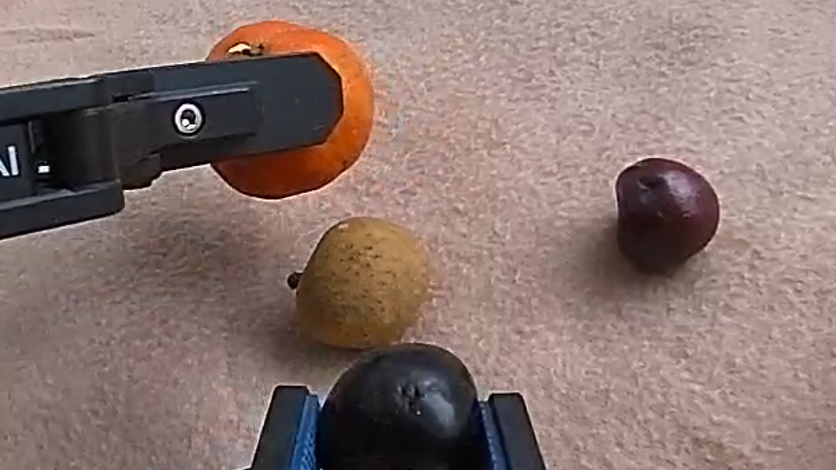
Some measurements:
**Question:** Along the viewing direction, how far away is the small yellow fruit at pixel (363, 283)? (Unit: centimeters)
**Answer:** around 16.8 cm

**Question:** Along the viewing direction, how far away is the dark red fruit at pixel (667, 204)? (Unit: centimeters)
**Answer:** around 16.7 cm

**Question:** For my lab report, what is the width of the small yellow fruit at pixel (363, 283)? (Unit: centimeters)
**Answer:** around 2.6 cm

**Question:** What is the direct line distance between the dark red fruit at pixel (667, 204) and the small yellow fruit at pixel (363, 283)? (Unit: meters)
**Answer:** around 0.066 m

